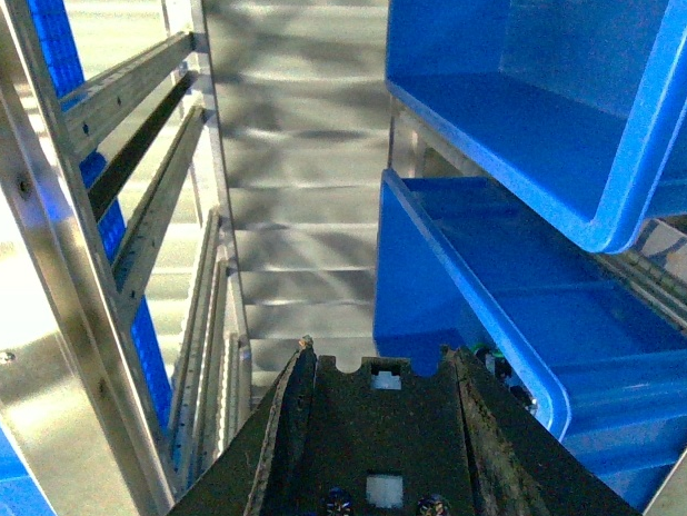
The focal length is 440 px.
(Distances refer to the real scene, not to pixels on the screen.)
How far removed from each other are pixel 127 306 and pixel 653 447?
1.526 ft

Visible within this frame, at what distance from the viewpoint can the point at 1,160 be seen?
241 mm

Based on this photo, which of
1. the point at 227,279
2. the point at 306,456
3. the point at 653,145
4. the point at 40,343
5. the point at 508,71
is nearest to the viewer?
the point at 306,456

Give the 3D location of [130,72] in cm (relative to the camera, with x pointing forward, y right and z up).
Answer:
(52.7, -25.4, 22.1)

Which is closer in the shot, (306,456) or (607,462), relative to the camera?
(306,456)

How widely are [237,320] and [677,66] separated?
125.0 centimetres

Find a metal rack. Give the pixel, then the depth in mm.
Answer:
(56, 281), 281 mm

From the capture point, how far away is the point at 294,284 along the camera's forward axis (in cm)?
134.1

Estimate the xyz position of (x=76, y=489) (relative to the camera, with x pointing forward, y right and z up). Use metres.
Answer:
(0.358, -0.219, -0.190)

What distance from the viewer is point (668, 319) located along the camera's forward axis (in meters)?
0.38

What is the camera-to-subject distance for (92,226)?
0.958ft

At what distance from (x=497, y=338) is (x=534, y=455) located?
0.32 meters

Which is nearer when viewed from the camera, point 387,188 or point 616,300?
point 616,300

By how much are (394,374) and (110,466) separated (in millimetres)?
358

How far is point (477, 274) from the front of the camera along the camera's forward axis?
43.5 cm

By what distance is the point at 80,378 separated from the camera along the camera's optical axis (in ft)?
1.02

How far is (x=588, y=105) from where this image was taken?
1.530 ft

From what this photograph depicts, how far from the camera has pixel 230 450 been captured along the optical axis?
0.07 m
